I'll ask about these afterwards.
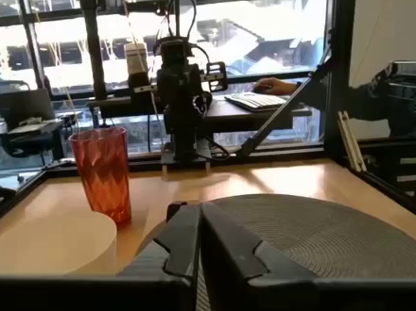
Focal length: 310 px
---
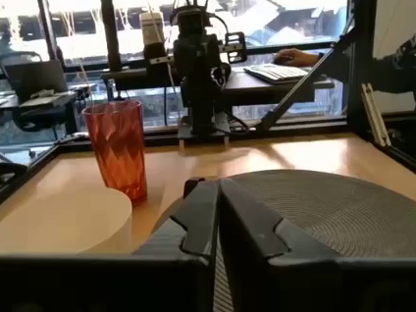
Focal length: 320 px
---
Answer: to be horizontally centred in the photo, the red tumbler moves right.
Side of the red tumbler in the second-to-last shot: left.
